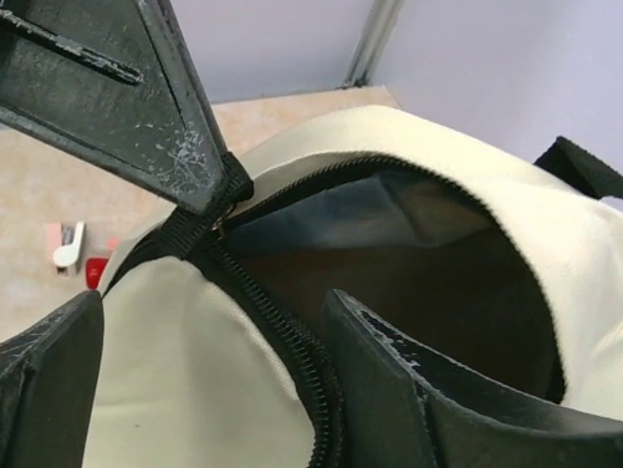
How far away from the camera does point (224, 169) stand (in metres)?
0.13

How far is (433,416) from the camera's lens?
8.1cm

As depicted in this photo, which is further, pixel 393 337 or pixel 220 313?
pixel 220 313

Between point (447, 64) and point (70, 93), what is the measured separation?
2.436 ft

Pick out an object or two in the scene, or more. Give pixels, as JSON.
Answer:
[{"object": "zipper band", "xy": [285, 345]}]

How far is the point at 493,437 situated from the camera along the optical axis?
0.212 ft

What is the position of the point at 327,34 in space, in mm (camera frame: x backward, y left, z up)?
(-855, -23, 314)

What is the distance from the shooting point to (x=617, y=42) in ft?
1.97

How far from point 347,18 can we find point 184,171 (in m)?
0.79

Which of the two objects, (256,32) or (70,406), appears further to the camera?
(256,32)

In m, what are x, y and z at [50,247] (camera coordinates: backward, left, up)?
(-0.557, 0.288, -0.015)

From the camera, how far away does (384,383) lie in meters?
0.10

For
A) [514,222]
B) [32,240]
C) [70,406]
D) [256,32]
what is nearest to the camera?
[70,406]

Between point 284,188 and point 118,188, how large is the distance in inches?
20.74

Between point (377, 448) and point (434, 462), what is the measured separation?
0.03 metres

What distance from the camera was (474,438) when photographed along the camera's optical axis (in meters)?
0.07

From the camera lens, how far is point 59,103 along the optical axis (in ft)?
0.42

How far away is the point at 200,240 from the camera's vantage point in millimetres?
146
